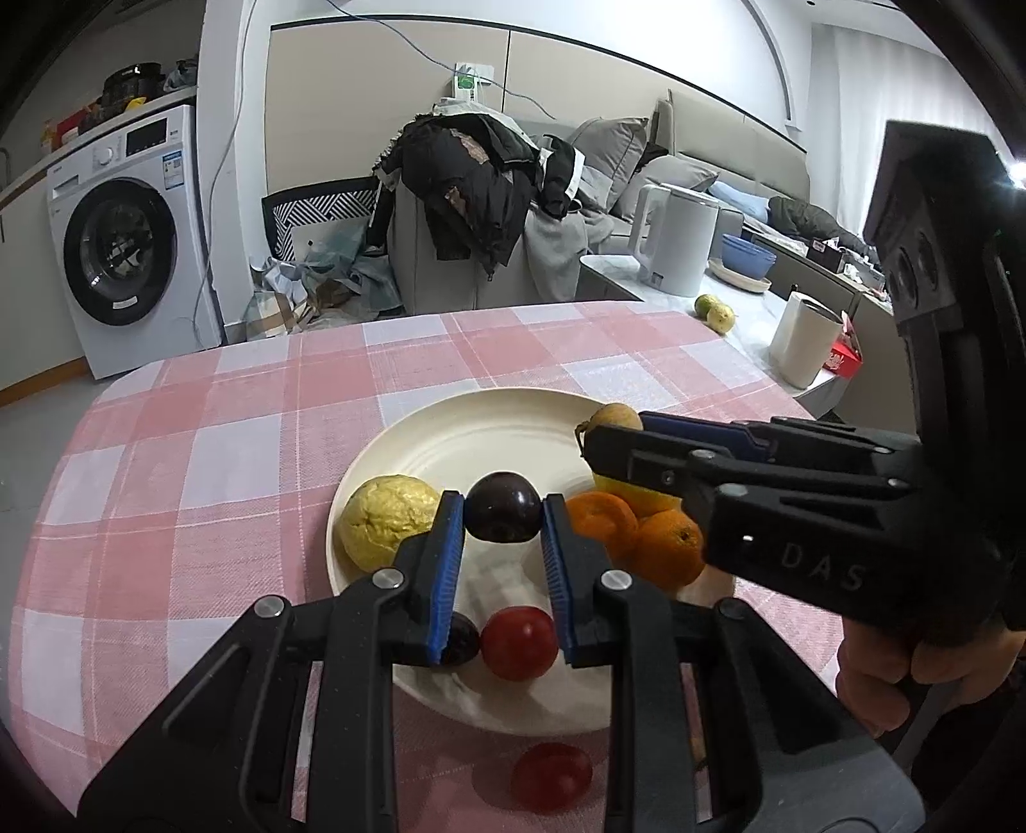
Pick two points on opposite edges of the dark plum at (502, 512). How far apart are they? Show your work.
Physical size: about 2.3 cm
Endpoints: (502, 472), (502, 543)
Size in pixels = 543 - 472 = 71 px
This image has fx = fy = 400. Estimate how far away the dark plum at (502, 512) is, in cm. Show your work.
Distance = focal length * physical size / size in pixels = 400 * 2.3 / 71 = 13.0 cm
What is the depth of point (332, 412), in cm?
30.7
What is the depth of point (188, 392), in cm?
30.8
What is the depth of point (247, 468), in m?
0.25
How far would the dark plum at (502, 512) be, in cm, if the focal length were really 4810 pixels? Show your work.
Distance = focal length * physical size / size in pixels = 4810 * 2.3 / 71 = 155.8 cm
